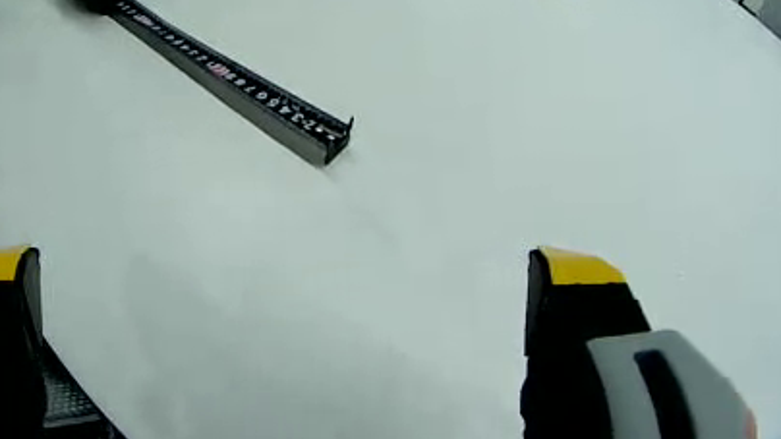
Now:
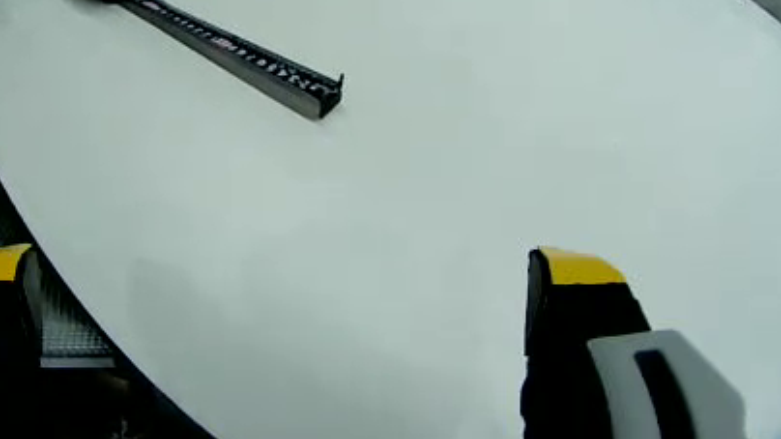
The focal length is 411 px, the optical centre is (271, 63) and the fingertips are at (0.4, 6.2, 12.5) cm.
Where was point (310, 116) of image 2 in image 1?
[314, 162]
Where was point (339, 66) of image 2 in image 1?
[347, 105]
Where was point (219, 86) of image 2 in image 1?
[215, 118]
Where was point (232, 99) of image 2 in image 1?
[229, 136]
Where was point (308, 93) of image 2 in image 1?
[313, 136]
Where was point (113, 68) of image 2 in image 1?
[98, 91]
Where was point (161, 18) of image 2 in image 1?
[154, 35]
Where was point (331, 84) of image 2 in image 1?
[339, 126]
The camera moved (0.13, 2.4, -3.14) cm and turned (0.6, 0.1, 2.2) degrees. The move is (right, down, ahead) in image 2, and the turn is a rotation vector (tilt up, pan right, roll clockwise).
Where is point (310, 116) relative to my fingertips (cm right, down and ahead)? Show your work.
Match in image 1: (314, 162)
Lens distortion: small
Corrected for the turn = (314, 162) rotated by (-0.6, -0.1, -2.2) degrees = (317, 165)
Shift in y = 165 - 116 = 49 px
Pixels from centre = 165 - 63 = 102 px
Depth = (focal length · move down - pixels from centre · move ahead) / shift = (411 · 2.4 - 102 · (-3.14)) / 49 = (986.4 - (-320.28)) / 49 = 1306.68 / 49 = 26.7 cm
Right of the camera = (x - centre x) · depth / focal length = (310 - 271) · 26.7 / 411 = 2.5 cm
Down from the camera = (y - centre y) · depth / focal length = (116 - 63) · 26.7 / 411 = 3.4 cm
Offset = (right, down, depth) - fingertips = (2.5, 3.4, 26.7) - (0.4, 6.2, 12.5) = (2.1, -2.8, 14.2) cm
Between the fingers? no
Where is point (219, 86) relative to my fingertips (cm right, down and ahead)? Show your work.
Match in image 1: (215, 118)
Lens distortion: small
Corrected for the turn = (215, 118) rotated by (-0.6, -0.1, -2.2) degrees = (216, 125)
Shift in y = 125 - 86 = 39 px
Pixels from centre = 125 - 63 = 62 px
Depth = (focal length · move down - pixels from centre · move ahead) / shift = (411 · 2.4 - 62 · (-3.14)) / 39 = (986.4 - (-194.68)) / 39 = 1181.08 / 39 = 30.3 cm
Right of the camera = (x - centre x) · depth / focal length = (219 - 271) · 30.3 / 411 = -3.8 cm
Down from the camera = (y - centre y) · depth / focal length = (86 - 63) · 30.3 / 411 = 1.7 cm
Offset = (right, down, depth) - fingertips = (-3.8, 1.7, 30.3) - (0.4, 6.2, 12.5) = (-4.2, -4.5, 17.8) cm
Between the fingers? no
